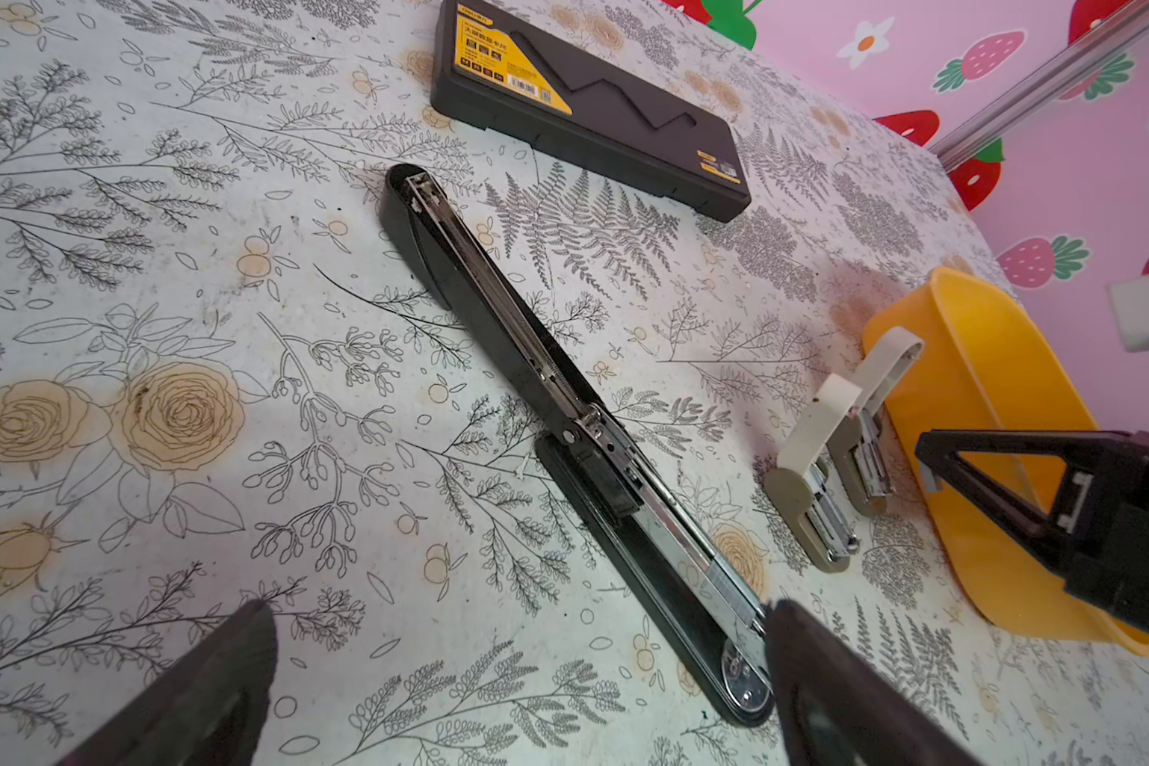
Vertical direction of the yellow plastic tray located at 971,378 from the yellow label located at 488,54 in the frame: down
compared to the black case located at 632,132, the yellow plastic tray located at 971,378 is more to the right in this shot.
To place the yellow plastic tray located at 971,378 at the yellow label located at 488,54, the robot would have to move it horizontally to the left in the image.
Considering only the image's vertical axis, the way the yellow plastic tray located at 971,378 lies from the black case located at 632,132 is down.
